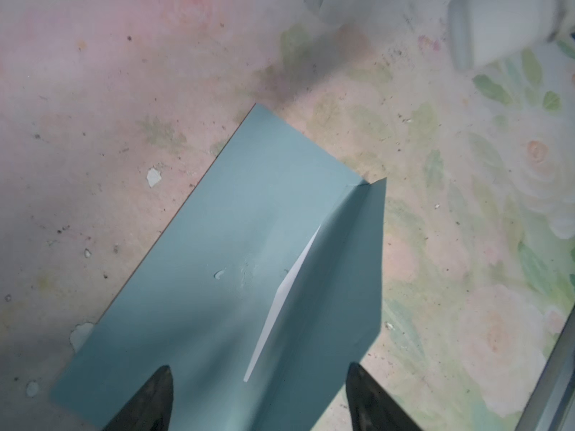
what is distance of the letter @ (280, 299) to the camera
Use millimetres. Roughly 161 mm.
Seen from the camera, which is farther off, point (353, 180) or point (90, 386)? Point (353, 180).
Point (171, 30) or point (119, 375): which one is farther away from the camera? Point (171, 30).
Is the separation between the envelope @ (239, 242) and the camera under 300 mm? Yes.
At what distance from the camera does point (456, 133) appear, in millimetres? Roughly 265 mm.
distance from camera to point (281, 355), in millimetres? Roughly 151 mm.
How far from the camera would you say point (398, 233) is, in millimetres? Roughly 209 mm.
